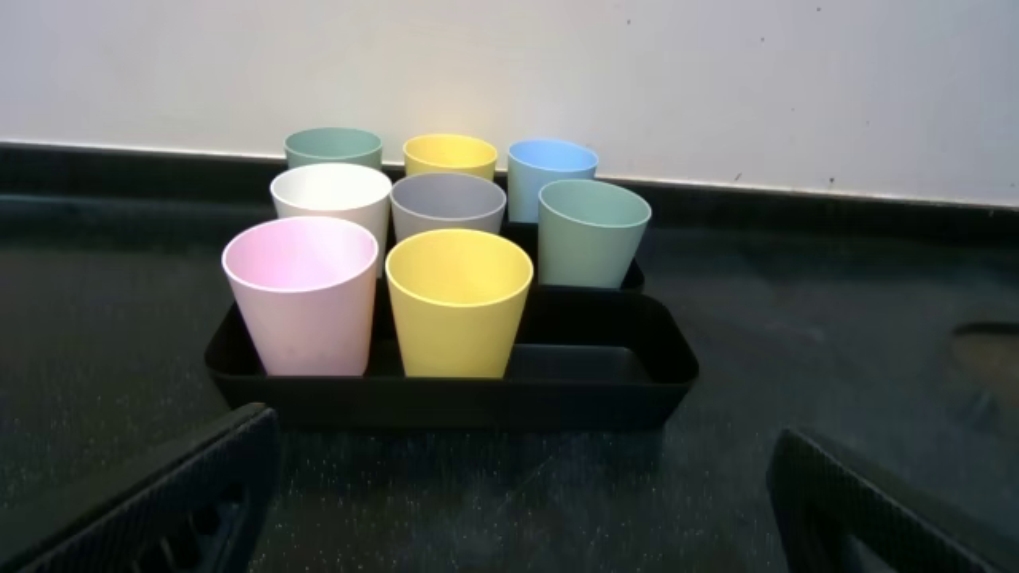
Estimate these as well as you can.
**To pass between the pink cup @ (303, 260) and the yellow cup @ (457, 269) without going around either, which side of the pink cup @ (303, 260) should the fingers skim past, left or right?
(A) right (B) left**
(A)

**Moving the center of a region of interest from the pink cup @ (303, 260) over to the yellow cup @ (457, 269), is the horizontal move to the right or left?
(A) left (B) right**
(B)

